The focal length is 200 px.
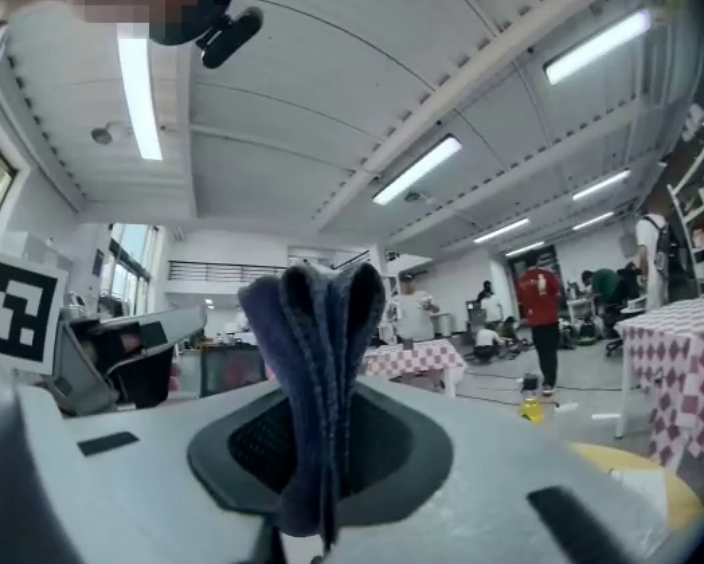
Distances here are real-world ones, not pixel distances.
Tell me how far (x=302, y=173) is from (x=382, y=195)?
3.334 ft

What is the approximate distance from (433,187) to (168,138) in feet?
11.323

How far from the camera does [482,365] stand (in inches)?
126.09

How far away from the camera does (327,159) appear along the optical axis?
207.7 cm

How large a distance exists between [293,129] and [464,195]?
2914 mm

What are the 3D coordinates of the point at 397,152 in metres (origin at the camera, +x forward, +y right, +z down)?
(1.884, 0.501, -1.342)

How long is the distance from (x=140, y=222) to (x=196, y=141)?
5.670ft

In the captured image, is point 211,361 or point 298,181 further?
point 298,181

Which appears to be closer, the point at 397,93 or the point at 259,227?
the point at 397,93

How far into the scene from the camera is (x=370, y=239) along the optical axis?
425.6 centimetres

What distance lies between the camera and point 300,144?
1800 mm

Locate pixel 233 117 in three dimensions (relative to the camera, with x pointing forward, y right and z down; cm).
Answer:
(129.5, -102.3, -149.2)

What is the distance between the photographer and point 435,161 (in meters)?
1.837

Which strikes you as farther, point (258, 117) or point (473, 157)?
point (473, 157)

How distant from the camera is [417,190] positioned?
2907 millimetres

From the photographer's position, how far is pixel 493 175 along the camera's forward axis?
261.4 cm

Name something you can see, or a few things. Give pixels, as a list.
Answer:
- folded cloth [315,367]

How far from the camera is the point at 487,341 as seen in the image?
3.454 metres
